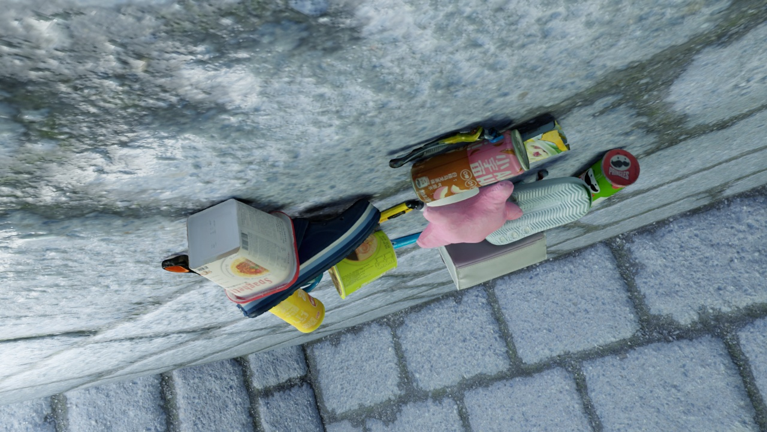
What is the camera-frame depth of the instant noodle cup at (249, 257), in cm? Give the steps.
Edges: (187, 253), (297, 253)
Real span across the line of sight ~ 14.4 cm
Span in pixels = 297 - 187 = 110 px
Focal length ~ 550 px
Distance from the camera = focal length * real span / span in pixels = 550 * 14.4 / 110 = 72.0 cm
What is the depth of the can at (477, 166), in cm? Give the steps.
Edges: (413, 187), (525, 150)
Real span across the line of sight ~ 15.5 cm
Span in pixels = sqrt((525 - 413)**2 + (187 - 150)**2) = 118 px
Distance from the camera = focal length * real span / span in pixels = 550 * 15.5 / 118 = 72.2 cm
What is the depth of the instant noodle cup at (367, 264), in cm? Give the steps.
Edges: (332, 282), (392, 245)
Real span across the line of sight ~ 13.5 cm
Span in pixels = sqrt((392 - 332)**2 + (282 - 245)**2) = 70 px
Distance from the camera = focal length * real span / span in pixels = 550 * 13.5 / 70 = 106.1 cm
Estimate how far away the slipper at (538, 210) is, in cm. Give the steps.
Edges: (485, 237), (591, 201)
Real span across the line of sight ~ 20.5 cm
Span in pixels = sqrt((591 - 485)**2 + (237 - 201)**2) = 112 px
Distance from the camera = focal length * real span / span in pixels = 550 * 20.5 / 112 = 100.7 cm
